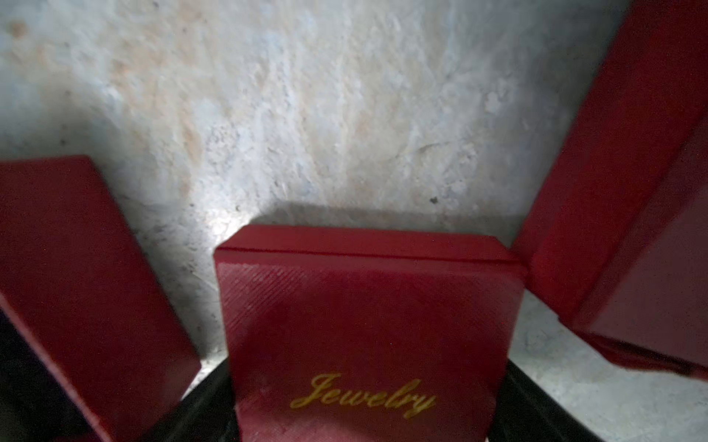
If I drew a straight line from the spot at pixel x=481, y=312 to the spot at pixel x=224, y=72, how long would it be in centimetres? Reply in plain English. It comes to 9.6 cm.
Is the spot at pixel x=481, y=312 more in the foreground than the spot at pixel x=610, y=399? Yes or no? Yes.
Estimate the distance between the camera and the spot at pixel x=249, y=252. In centimetres, please. Reply in plain English. Around 6.6 cm.
